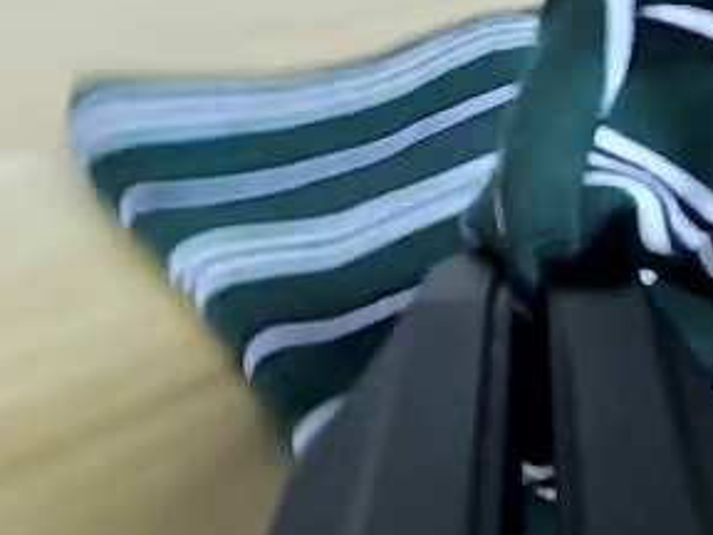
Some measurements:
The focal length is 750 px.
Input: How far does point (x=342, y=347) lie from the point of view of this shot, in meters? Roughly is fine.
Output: Roughly 0.12 meters from the viewpoint.
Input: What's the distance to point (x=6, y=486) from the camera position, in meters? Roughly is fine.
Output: That's 0.11 meters.
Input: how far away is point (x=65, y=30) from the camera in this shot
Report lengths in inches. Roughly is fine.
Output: It's about 7 inches away.
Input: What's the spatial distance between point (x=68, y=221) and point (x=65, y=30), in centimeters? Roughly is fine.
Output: Looks like 6 centimeters.
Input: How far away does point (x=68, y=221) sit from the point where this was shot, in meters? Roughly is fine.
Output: Close to 0.14 meters.
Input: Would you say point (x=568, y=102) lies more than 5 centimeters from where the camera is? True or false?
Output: true
